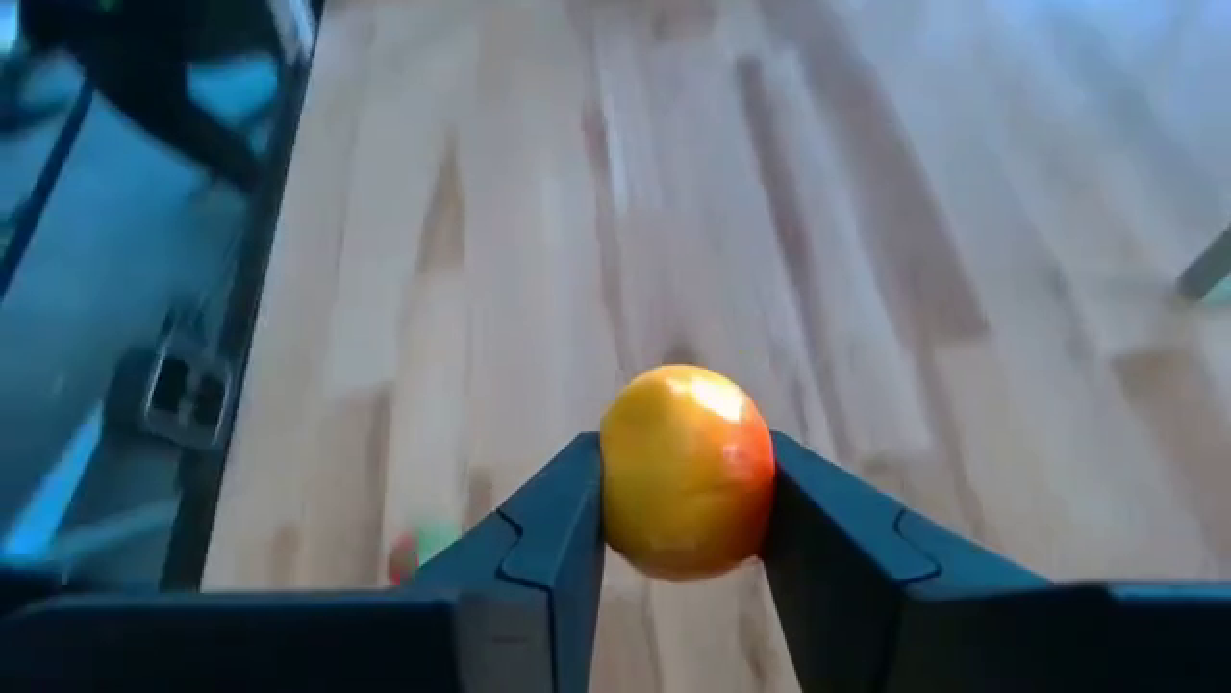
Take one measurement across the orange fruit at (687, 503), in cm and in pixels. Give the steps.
Actual size ≈ 3.1 cm
Edge pixels: (687, 366), (687, 578)
Apparent size = 578 − 366 = 212 px
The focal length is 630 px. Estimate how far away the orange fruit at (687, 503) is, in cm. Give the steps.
Depth = focal length × actual size ÷ apparent size = 630 × 3.1 ÷ 212 = 9.2 cm
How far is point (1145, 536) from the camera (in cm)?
24.7
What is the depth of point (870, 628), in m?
0.064
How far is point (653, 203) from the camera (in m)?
0.368
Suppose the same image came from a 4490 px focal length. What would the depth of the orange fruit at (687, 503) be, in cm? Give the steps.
Depth = focal length × actual size ÷ apparent size = 4490 × 3.1 ÷ 212 = 65.7 cm
